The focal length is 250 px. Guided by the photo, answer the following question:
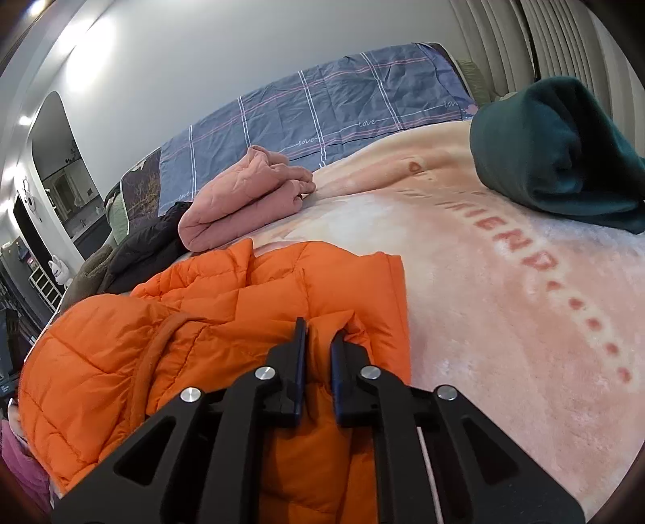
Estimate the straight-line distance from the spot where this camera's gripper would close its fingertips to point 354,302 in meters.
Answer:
0.02

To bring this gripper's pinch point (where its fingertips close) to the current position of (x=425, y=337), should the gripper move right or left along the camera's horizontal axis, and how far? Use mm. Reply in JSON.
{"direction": "right", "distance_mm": 66}

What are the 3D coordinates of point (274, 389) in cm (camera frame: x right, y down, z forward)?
(-1.5, 4.3, 7.5)

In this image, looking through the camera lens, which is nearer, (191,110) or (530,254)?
(530,254)

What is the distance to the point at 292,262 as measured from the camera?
194 mm

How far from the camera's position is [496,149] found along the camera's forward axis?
0.665ft

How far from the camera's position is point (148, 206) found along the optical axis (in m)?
1.16

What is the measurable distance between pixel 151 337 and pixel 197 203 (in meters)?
0.28

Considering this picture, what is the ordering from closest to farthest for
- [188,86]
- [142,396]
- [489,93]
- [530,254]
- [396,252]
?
1. [142,396]
2. [530,254]
3. [396,252]
4. [489,93]
5. [188,86]

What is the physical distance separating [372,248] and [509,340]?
0.495ft

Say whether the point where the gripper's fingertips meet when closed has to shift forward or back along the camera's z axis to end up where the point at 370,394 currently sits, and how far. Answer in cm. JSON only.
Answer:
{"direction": "back", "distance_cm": 5.6}

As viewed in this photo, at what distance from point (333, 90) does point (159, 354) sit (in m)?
1.07

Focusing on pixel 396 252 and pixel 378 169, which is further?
pixel 378 169

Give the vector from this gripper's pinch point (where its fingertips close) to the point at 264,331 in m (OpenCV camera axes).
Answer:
(-0.032, 0.003, 0.005)

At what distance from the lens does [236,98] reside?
0.99m

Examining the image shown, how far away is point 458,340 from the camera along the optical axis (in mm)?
130

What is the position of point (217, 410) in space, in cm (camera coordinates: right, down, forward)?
(-3.3, 4.8, 6.4)

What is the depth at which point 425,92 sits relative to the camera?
766 millimetres

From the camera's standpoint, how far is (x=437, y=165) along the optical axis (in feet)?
1.53

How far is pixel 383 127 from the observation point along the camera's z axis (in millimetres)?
828

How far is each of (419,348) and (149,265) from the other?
1.533 ft

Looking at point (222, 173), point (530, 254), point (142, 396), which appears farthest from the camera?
point (222, 173)

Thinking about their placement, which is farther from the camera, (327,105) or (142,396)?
(327,105)

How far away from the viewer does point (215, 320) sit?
0.15 meters

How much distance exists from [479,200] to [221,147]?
1.07 metres

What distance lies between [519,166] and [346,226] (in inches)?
7.94

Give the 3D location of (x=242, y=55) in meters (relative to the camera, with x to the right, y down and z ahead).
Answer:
(-0.383, -1.031, 0.880)
